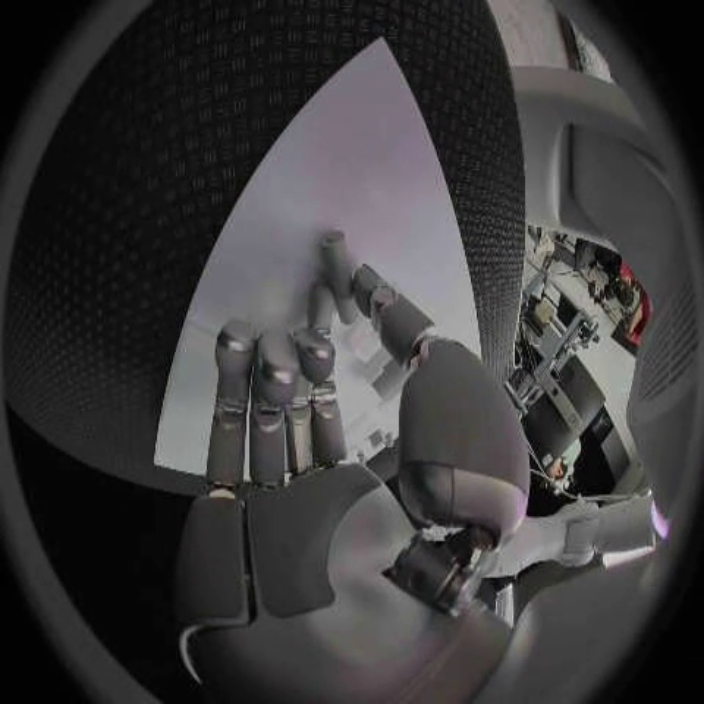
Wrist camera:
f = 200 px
Pick the nearer of the point at x=439, y=226 and the small peg at x=336, y=263.
Answer: The small peg at x=336, y=263.
Tell me the distance from the viewpoint to the point at x=374, y=385. (in mm)
Answer: Approx. 184 millimeters.
need distance the small peg at x=336, y=263 to the point at x=374, y=385
(in mm)
Answer: Approx. 104 millimeters.
Depth comparison between the point at x=175, y=345 and the point at x=451, y=242: which is farther?
Answer: The point at x=451, y=242.
distance from camera to the point at x=502, y=358? (in mm)
Answer: Approx. 388 millimeters.
Let me know the depth of the point at x=295, y=323. (in mm)
Answer: Approx. 137 millimeters.
What's the camera depth reading for the point at x=203, y=321? (in mm)
Answer: Approx. 108 millimeters.
